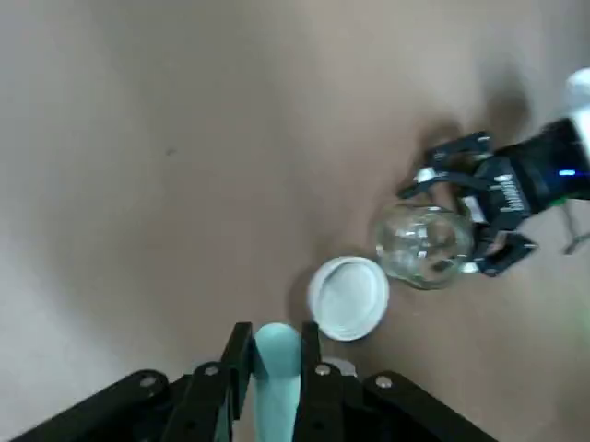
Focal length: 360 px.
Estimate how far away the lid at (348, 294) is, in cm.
36.4
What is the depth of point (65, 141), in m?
0.266
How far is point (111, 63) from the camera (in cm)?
27.4
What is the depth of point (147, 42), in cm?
28.2
